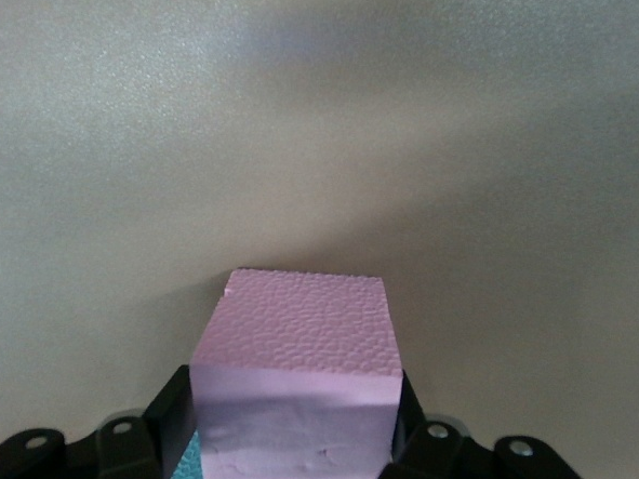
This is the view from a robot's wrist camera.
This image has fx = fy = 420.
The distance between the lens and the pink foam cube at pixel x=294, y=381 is 4.6 inches.
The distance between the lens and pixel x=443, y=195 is 6.2 inches.
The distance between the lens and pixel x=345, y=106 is 5.7 inches.
